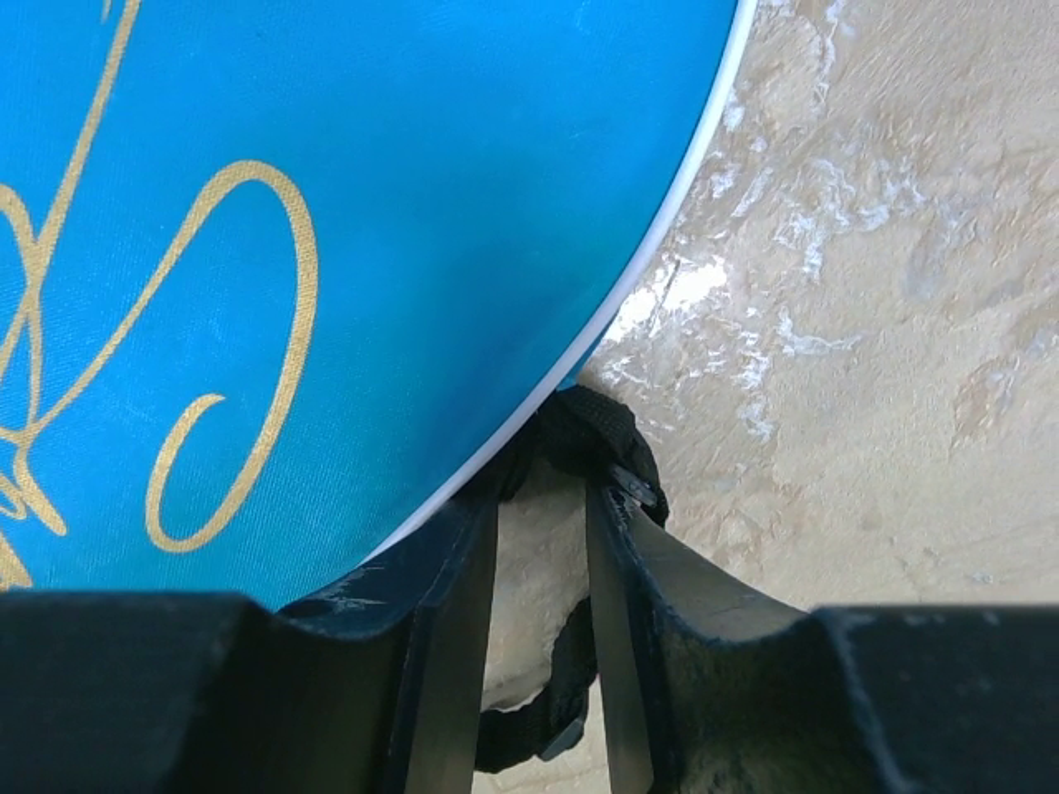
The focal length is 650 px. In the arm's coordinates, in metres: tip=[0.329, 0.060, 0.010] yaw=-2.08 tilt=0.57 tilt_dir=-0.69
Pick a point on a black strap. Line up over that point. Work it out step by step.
Black strap: pixel (586, 434)
Going straight down, the gripper lands at: (535, 481)
Error right in the picture ≈ 0.010 m
Error up in the picture ≈ 0.015 m
Picture right, in the arm's axes = (cos(yaw), sin(yaw)) = (cos(-2.08), sin(-2.08)) = (-0.487, -0.873)
Picture up, in the arm's axes = (-sin(yaw), cos(yaw)) = (0.873, -0.487)
Move = error right × picture right + error up × picture up = 0.010 × (-0.487, -0.873) + 0.015 × (0.873, -0.487) = (0.008, -0.016) m
Goal = tip + move = (0.329, 0.060) + (0.008, -0.016) = (0.337, 0.044) m
Length of the move = √(0.008² + (-0.016)²) = 0.018 m
Lined up before moving (within 0.02 m)? 0.018 < 0.02, so yes
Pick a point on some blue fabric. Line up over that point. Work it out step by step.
Blue fabric: pixel (469, 156)
Going straight down, the gripper lands at: (535, 481)
Error right in the picture ≈ -0.013 m
Error up in the picture ≈ 0.070 m
Picture right, in the arm's axes = (cos(yaw), sin(yaw)) = (cos(-2.08), sin(-2.08)) = (-0.487, -0.873)
Picture up, in the arm's axes = (-sin(yaw), cos(yaw)) = (0.873, -0.487)
Move = error right × picture right + error up × picture up = -0.013 × (-0.487, -0.873) + 0.070 × (0.873, -0.487) = (0.067, -0.023) m
Goal = tip + move = (0.329, 0.060) + (0.067, -0.023) = (0.396, 0.037) m
Length of the move = √(0.067² + (-0.023)²) = 0.071 m
Lined up before moving (within 0.02 m)? 0.071 ≥ 0.02, so no
